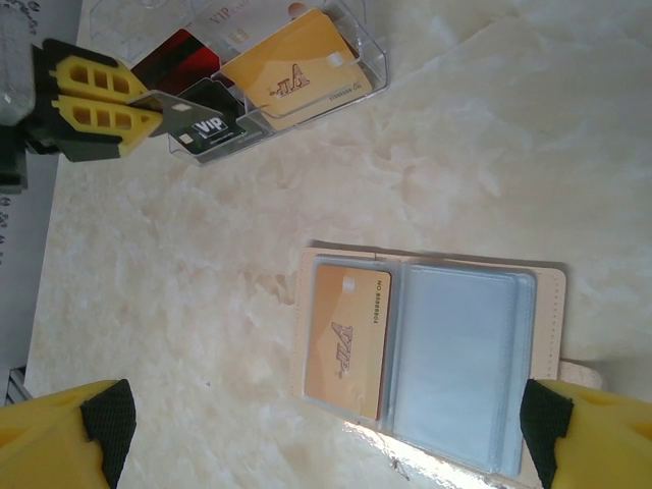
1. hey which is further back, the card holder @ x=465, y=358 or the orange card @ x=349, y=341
orange card
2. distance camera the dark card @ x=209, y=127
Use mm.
318
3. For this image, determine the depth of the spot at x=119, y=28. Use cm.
50.0
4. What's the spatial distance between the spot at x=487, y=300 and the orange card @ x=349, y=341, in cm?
8.5
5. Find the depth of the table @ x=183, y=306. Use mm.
367
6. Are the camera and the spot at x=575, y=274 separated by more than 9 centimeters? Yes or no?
Yes
